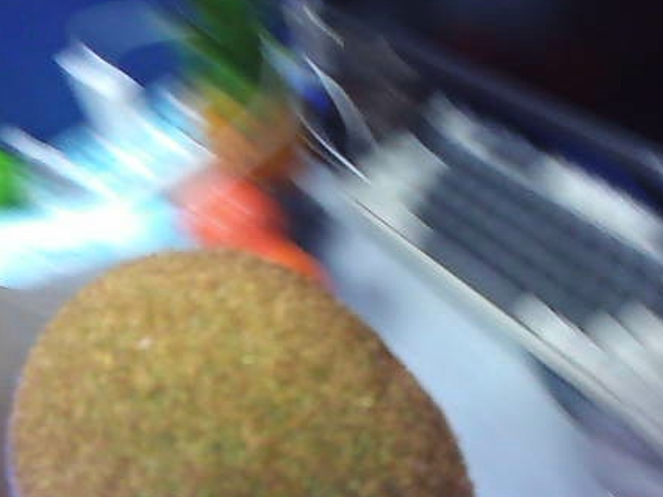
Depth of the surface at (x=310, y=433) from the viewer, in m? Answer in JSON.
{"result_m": 0.077}
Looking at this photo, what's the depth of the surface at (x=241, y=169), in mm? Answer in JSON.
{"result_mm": 623}
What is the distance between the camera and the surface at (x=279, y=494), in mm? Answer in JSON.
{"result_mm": 73}
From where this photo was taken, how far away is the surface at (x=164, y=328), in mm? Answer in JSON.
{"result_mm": 87}
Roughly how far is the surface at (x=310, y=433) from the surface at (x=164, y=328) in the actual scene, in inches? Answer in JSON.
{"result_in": 0.9}
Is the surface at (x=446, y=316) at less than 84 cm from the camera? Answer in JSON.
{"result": true}
